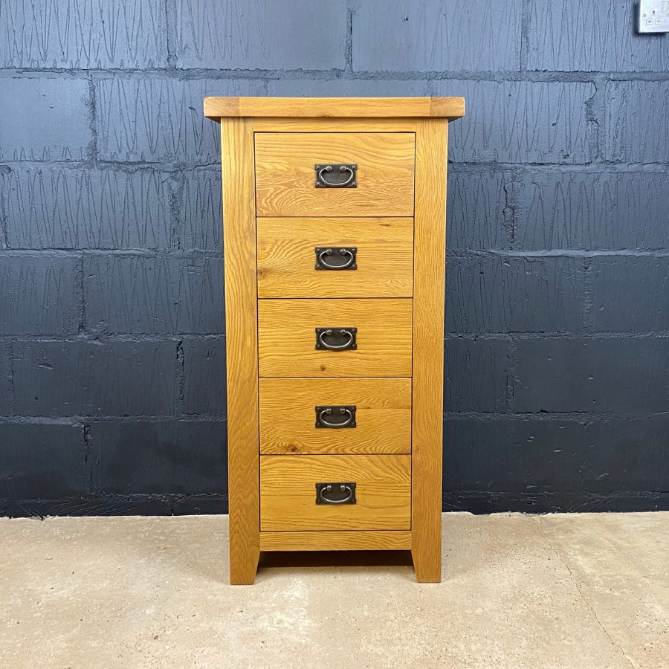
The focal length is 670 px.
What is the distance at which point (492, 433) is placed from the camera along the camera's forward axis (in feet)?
7.61

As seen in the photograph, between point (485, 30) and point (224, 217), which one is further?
point (485, 30)

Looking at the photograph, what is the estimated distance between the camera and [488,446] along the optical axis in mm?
2322

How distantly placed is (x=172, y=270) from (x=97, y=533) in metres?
0.88

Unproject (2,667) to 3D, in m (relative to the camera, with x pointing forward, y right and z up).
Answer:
(1.49, -0.73, -0.74)

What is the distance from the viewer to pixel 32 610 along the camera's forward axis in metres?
1.72

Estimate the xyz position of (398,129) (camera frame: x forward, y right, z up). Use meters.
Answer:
(1.72, 0.16, 0.52)

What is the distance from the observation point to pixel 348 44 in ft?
7.05

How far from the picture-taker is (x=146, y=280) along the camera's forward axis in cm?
223

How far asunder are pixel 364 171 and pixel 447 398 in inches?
35.7

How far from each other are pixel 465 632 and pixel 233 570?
2.10 feet

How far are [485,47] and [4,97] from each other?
1546 millimetres

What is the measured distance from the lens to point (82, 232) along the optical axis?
2.21m

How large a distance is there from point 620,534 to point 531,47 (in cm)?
159

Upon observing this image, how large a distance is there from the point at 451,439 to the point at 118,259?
50.0 inches

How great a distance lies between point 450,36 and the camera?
7.07 ft

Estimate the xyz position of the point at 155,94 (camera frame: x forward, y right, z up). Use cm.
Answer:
(216, -57, 77)

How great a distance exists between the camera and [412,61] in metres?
2.16

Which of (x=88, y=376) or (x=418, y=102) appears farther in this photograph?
(x=88, y=376)

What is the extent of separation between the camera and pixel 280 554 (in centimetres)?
206

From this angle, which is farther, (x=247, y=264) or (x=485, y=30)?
(x=485, y=30)
